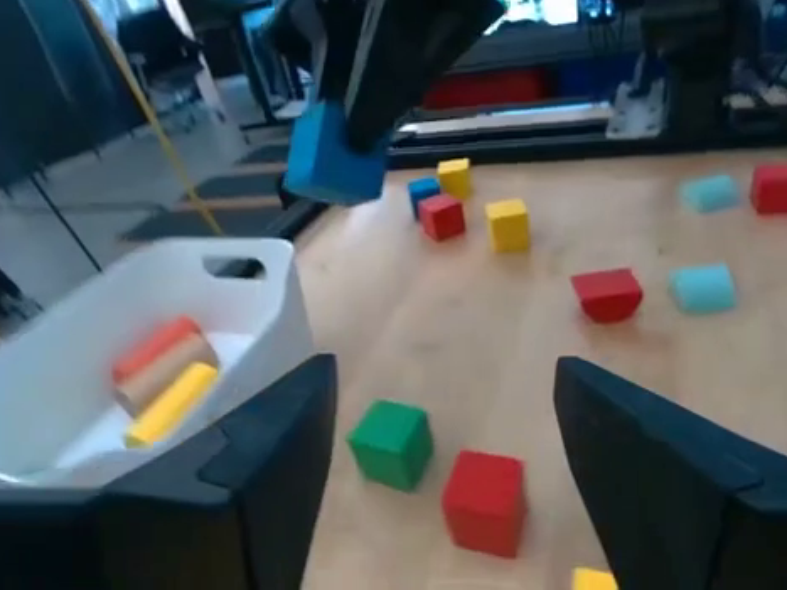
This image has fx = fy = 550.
Side of the gripper the yellow cube seen at (506, 213) is on (as seen in the image): right
Which way the yellow block seen at (184, 390) moves to reach the red cube seen at (484, 499), left or right in the image: right.
Left/right direction to push the yellow block seen at (184, 390) to the green cube seen at (390, 440): right.
the green cube seen at (390, 440) is the destination; in depth from the camera, the yellow cube seen at (506, 213) goes closer
the yellow cube seen at (506, 213) is the destination; in depth from the camera, the red cube seen at (484, 499) goes farther
toward the red cube seen at (484, 499), the camera-relative depth direction for the yellow block seen at (184, 390): closer
